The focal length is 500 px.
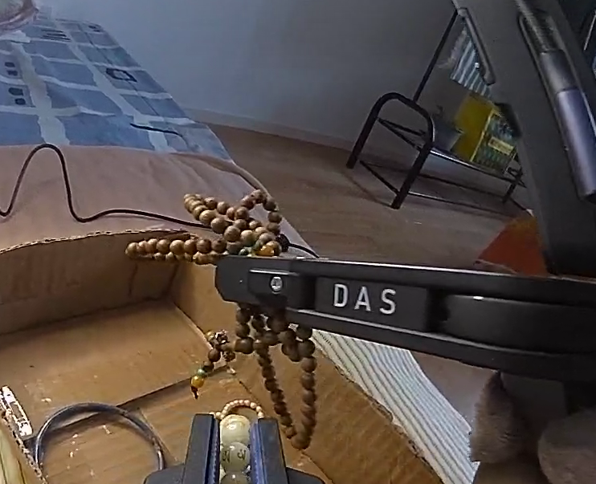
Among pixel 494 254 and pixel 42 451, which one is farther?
pixel 494 254

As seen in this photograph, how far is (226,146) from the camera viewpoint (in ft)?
5.668

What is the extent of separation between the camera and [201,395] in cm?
29.6

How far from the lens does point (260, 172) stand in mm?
1640

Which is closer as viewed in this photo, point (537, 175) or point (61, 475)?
point (537, 175)

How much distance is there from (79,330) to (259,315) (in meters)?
0.168

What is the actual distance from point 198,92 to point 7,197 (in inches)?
58.45

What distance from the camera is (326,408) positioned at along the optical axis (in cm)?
28.7

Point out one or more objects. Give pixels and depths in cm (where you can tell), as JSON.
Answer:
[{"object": "strand", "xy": [270, 346]}, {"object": "dark ring bangle", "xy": [101, 466]}, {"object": "metal clasp", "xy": [13, 414]}, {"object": "cardboard box", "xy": [85, 282], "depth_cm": 29.6}]

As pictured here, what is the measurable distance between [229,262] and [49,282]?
5.94 inches

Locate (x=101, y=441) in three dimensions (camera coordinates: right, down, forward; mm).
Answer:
(-104, 106, 236)

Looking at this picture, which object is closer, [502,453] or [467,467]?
[502,453]

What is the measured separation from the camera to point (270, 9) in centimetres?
172.1

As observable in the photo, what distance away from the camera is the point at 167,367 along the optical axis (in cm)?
30.1

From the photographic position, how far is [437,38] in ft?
7.177

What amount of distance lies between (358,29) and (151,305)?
6.275ft

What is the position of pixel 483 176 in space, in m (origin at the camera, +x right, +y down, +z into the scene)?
(1.077, -0.394, 2.722)

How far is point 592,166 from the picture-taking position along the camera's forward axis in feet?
0.324
